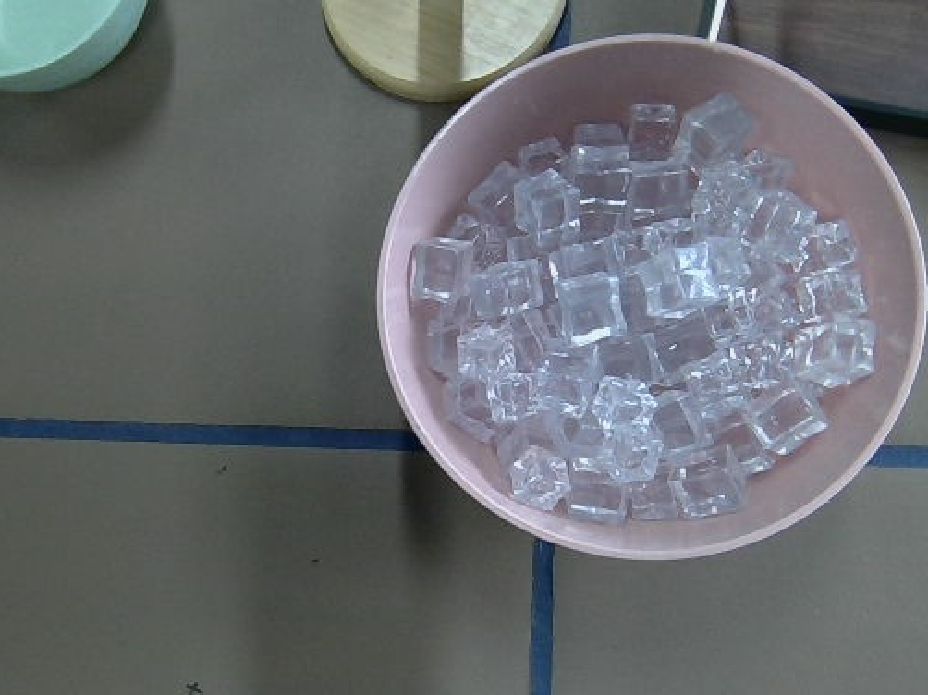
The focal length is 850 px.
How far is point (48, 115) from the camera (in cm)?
45.9
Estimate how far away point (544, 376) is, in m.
0.358
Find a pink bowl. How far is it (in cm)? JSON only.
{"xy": [588, 82], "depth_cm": 35.0}
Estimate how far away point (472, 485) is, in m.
0.327
